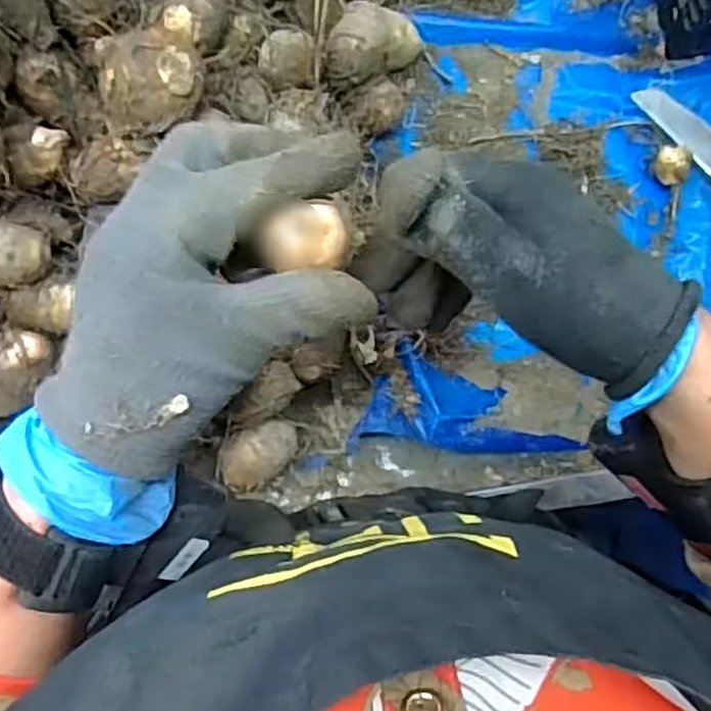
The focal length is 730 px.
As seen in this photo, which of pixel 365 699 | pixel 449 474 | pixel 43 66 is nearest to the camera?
pixel 365 699

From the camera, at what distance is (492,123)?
488 millimetres

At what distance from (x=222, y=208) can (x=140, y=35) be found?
0.168 m

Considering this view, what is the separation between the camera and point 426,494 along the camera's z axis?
416mm

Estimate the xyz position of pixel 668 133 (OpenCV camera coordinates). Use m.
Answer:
(0.211, -0.149, 0.496)

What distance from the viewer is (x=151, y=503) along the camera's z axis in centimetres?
27.9

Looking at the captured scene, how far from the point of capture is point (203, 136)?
26.1 centimetres

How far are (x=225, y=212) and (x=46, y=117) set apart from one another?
0.681ft

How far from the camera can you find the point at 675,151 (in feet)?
1.571

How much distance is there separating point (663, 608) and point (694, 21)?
1.251ft

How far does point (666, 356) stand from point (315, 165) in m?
0.140

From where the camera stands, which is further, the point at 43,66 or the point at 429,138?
the point at 429,138

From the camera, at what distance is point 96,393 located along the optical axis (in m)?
0.252

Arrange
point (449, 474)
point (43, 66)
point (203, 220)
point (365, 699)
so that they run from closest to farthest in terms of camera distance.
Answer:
point (365, 699), point (203, 220), point (43, 66), point (449, 474)

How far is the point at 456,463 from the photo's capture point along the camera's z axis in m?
0.472

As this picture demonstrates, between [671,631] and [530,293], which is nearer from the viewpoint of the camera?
[671,631]

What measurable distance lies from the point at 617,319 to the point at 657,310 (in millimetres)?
16

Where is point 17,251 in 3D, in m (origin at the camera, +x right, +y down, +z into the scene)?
(-0.174, -0.053, 0.382)

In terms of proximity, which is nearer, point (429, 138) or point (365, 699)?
point (365, 699)

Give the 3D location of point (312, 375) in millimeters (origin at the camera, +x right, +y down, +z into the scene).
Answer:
(-25, 12, 437)

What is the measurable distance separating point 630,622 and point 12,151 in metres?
0.357

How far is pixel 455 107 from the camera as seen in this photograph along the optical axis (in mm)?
489

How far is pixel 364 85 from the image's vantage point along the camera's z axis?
44.7cm
